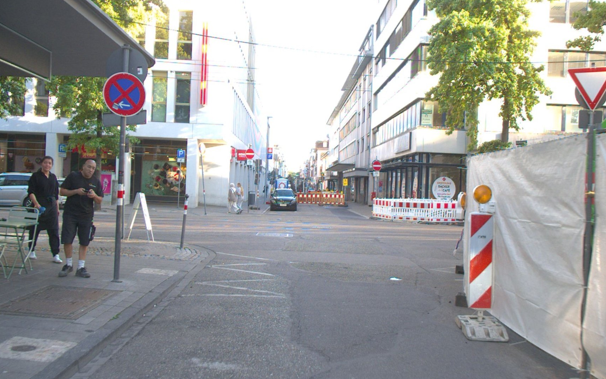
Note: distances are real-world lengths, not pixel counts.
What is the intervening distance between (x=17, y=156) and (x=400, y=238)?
2787cm

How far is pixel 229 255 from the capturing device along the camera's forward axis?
41.4 feet

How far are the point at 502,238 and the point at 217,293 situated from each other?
13.5 ft

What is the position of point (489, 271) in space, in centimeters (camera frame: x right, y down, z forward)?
(207, 87, 634)

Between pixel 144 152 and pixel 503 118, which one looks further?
pixel 144 152

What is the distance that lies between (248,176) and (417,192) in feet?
80.2

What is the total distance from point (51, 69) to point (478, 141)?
2737cm

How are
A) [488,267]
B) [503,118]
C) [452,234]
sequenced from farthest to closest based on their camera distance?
[503,118] → [452,234] → [488,267]

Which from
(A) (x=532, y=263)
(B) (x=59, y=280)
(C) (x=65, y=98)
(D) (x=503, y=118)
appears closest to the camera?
(A) (x=532, y=263)

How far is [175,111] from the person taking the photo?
109 feet

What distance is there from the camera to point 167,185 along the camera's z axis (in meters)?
36.5

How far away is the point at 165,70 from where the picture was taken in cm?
3280

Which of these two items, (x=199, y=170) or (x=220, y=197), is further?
(x=220, y=197)

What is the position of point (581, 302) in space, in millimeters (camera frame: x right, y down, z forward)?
(2203, 851, 4499)

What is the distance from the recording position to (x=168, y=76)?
32.8 meters

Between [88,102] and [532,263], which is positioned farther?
[88,102]

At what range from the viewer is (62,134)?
32.7 m

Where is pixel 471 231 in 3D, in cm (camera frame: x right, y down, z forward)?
(188, 45, 633)

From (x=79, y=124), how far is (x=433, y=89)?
60.2 feet

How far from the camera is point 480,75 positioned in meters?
26.8

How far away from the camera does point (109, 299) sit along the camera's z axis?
7.35m

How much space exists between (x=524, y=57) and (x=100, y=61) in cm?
2897

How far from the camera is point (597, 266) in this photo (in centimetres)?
427
